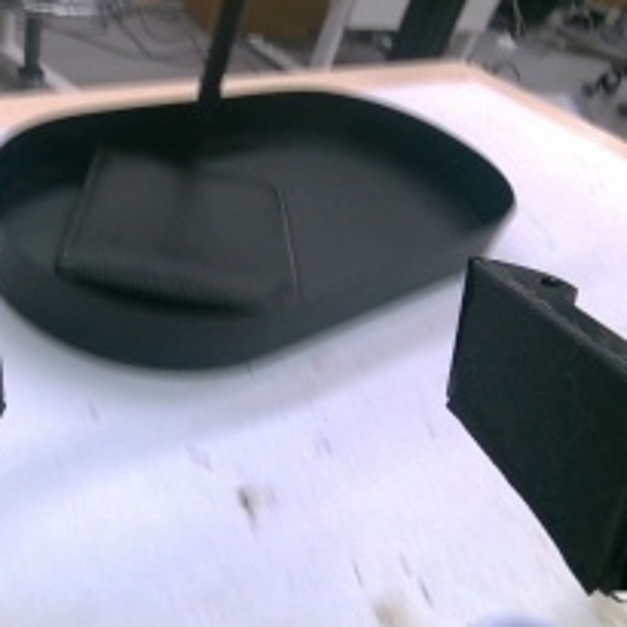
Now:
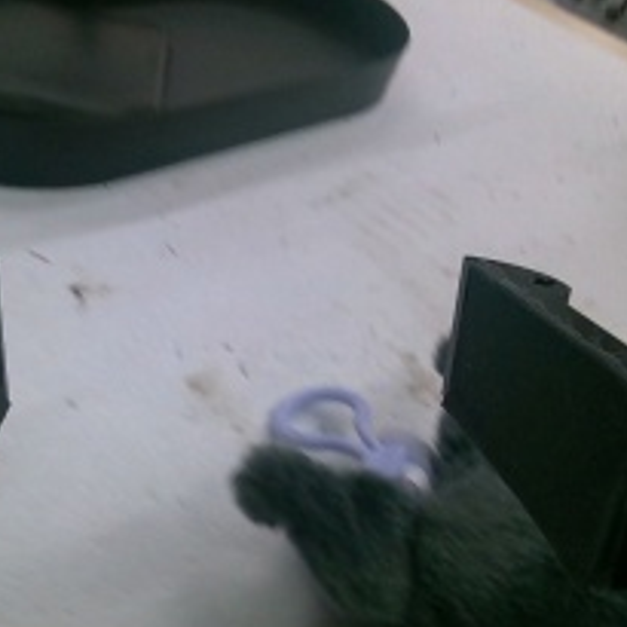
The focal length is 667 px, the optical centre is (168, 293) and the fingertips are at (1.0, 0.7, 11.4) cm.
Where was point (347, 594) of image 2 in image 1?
out of view
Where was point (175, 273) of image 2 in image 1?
[335, 475]
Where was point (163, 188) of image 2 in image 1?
[304, 369]
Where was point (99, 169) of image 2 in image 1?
[239, 350]
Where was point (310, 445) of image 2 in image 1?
out of view
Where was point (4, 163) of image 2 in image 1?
[147, 346]
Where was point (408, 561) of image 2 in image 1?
out of view
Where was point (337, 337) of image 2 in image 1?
[512, 551]
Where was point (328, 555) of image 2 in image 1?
out of view
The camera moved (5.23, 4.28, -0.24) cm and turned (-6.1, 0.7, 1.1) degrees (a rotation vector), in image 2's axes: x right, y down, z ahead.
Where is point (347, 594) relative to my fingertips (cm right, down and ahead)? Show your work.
Match in image 1: out of view, so can't triangulate
Estimated depth ≈ 14.8 cm
Right of the camera = (x - centre x) × depth / focal length = (347 - 168) × 14.8 / 667 = 4.0 cm
Down from the camera = (y - centre y) × depth / focal length = (594 - 293) × 14.8 / 667 = 6.7 cm
Offset = (right, down, depth) - fingertips = (4.0, 6.7, 14.8) - (1.0, 0.7, 11.4) = (3.0, 6.0, 3.4) cm
If I closed now, would that point be between the fingertips? no
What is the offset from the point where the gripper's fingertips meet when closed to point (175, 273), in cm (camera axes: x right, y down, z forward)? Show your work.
Match in image 1: (335, 475)
Lens distortion: small
Without the rotation = (335, 475) rotated by (6.1, -0.7, -1.1) degrees = (325, 397)
Parallax in x = 325 - 175 = 150 px
Pixels from centre = 325 - 168 = 157 px
Depth = (focal length × move right - pixels from centre × move ahead) / parallax = (667 × 5.23 - 157 × (-0.24)) / 150 = (3488.41 - (-37.68)) / 150 = 3526.09 / 150 = 23.5 cm
Right of the camera = (x - centre x) × depth / focal length = (175 - 168) × 23.5 / 667 = 0.2 cm
Down from the camera = (y - centre y) × depth / focal length = (273 - 293) × 23.5 / 667 = -0.7 cm
Offset = (right, down, depth) - fingertips = (0.2, -0.7, 23.5) - (1.0, 0.7, 11.4) = (-0.8, -1.4, 12.1) cm
If I closed now, would that point be between the fingertips? no
